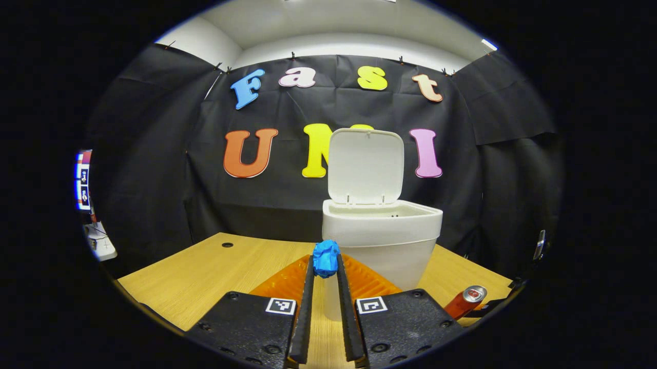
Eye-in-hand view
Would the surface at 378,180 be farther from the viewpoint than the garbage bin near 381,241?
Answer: Yes.
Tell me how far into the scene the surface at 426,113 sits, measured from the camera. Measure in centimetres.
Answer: 74.4 centimetres.
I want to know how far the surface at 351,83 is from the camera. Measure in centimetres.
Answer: 77.8 centimetres.
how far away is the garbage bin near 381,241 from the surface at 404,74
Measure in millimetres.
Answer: 1205 millimetres.
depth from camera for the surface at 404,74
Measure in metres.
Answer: 0.756 metres.
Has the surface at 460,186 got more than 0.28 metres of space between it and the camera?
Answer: Yes.
